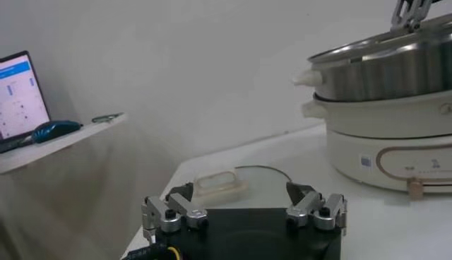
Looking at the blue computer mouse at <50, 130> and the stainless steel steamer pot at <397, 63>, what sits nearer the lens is the stainless steel steamer pot.
